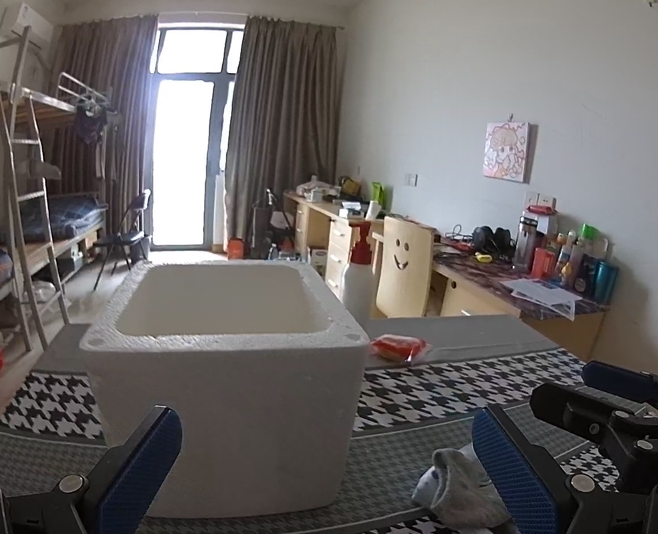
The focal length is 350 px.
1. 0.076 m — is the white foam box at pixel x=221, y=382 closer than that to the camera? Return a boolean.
false
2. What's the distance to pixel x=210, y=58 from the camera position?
roughly 3.305 m
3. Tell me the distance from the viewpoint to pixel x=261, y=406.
roughly 0.194 m
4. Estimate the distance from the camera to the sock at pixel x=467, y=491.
roughly 0.214 m
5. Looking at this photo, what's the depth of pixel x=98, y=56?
roughly 2.691 m
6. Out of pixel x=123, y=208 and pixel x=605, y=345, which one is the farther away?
pixel x=123, y=208
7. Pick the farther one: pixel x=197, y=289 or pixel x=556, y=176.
pixel x=556, y=176
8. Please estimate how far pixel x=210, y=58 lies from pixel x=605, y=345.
roughly 4.220 m
